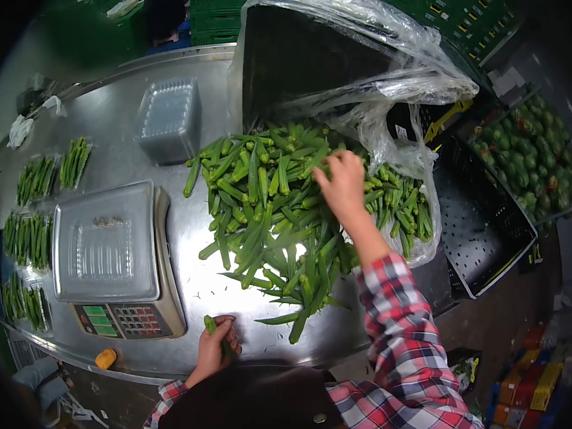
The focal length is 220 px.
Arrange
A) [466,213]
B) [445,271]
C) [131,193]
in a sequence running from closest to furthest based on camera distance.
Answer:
[131,193] → [445,271] → [466,213]

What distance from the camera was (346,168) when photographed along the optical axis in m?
0.366

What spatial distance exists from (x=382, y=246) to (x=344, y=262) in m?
0.139

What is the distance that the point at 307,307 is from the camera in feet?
1.425

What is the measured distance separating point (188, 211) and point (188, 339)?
0.985 ft

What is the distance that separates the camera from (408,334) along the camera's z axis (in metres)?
0.221

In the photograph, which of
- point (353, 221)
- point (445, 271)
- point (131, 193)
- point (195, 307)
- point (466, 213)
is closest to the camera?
point (353, 221)

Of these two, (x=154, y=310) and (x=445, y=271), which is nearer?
(x=154, y=310)

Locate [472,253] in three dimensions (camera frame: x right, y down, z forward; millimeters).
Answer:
(834, 179, 719)

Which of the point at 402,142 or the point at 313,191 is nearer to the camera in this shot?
the point at 313,191

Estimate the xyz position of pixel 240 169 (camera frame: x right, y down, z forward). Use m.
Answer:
(-0.096, -0.093, 0.449)

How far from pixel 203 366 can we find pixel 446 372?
0.358 m

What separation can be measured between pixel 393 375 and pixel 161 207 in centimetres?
51.3

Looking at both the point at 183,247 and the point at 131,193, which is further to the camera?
the point at 183,247

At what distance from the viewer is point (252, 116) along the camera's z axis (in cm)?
50.7

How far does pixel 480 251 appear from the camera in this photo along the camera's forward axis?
2.292ft

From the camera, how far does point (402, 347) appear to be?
22.0 centimetres

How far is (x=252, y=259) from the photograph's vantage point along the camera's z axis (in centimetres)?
44.8

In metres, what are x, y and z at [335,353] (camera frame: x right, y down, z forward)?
(0.112, 0.336, 0.445)

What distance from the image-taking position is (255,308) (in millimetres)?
457

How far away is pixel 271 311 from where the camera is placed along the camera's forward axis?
1.512ft

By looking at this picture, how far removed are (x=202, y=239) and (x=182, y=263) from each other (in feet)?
0.242

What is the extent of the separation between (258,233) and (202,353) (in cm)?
26.1
